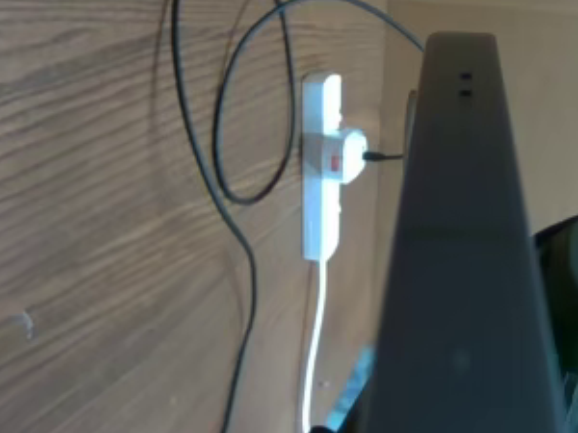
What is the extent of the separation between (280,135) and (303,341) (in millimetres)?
274

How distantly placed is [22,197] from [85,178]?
0.143ft

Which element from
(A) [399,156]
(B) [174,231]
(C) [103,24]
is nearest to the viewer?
(C) [103,24]

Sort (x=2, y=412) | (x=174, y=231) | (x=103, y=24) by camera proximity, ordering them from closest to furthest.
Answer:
(x=2, y=412)
(x=103, y=24)
(x=174, y=231)

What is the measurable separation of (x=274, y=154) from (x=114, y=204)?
0.23 meters

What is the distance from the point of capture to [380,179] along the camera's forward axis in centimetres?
101.8

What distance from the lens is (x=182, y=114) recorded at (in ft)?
1.42

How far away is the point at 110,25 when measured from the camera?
0.35 m

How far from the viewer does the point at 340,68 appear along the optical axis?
742mm

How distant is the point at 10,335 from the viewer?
1.057 ft

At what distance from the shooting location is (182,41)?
16.48 inches

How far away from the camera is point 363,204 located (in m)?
0.95

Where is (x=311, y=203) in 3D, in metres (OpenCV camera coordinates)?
(0.026, -0.015, 0.682)

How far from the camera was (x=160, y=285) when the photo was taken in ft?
1.44

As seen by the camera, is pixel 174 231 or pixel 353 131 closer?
pixel 174 231

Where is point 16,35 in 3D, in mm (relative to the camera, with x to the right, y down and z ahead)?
(-117, -80, 297)

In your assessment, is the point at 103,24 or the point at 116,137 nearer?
the point at 103,24

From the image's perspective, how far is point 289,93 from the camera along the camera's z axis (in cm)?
60.5

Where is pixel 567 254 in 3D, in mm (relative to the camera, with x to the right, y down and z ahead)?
(103, 15, 219)

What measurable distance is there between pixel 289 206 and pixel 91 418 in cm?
30.8

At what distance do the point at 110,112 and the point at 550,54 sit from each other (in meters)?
0.71

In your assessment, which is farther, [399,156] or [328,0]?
[399,156]
